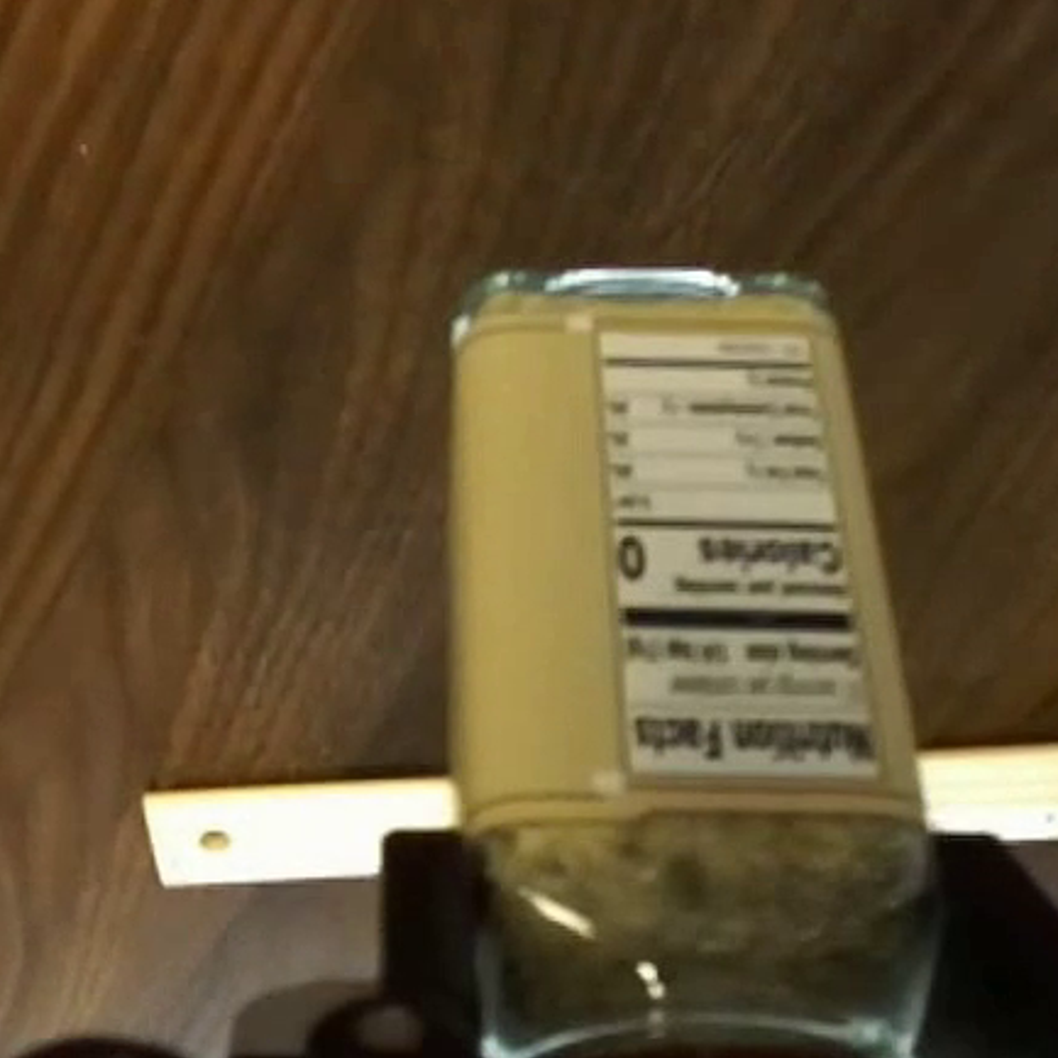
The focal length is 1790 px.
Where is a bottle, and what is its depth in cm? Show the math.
Location: (687, 766)
Opposite edges: (461, 823), (917, 768)
Apparent span = √((917 − 461)² + (823 − 768)²) = 459 px
Real span ≈ 4.0 cm
Depth = focal length × real span / apparent span = 1790 × 4.0 / 459 = 15.6 cm
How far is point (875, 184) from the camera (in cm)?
30.7
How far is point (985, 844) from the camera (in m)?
0.16
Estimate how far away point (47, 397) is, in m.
0.34
